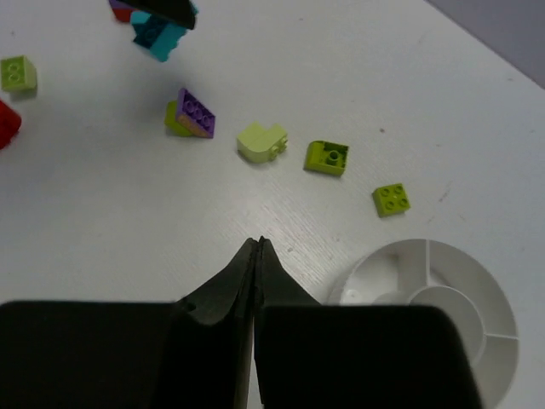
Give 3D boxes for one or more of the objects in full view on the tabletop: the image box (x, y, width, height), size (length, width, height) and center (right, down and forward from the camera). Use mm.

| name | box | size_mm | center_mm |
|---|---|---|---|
| green toy block | [373, 183, 37, 34] | [33, 33, 21] | [137, -3, 387] |
| purple toy block | [176, 89, 39, 49] | [34, 31, 58] | [-90, -104, 397] |
| light green toy block | [237, 122, 51, 42] | [57, 42, 32] | [-12, -69, 400] |
| light green toy block | [164, 101, 28, 35] | [34, 22, 34] | [-118, -100, 408] |
| green toy block | [304, 141, 45, 35] | [46, 34, 23] | [64, -55, 401] |

